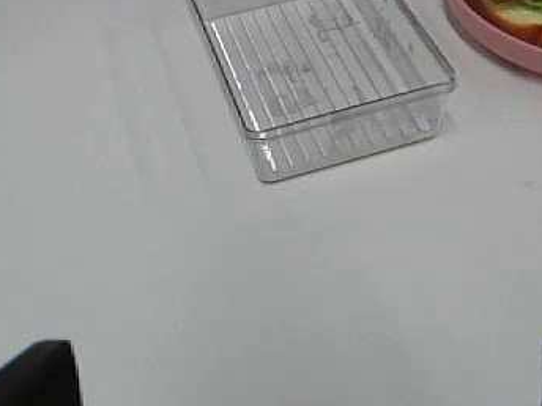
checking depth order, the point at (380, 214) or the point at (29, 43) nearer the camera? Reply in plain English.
Pretty sure it's the point at (380, 214).
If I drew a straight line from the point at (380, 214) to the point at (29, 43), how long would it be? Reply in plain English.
approx 29.9 cm
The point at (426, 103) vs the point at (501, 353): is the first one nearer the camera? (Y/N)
N.
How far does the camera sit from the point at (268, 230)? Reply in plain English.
Approximately 45.3 cm.
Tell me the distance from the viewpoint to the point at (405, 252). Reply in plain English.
Close to 43.6 cm.
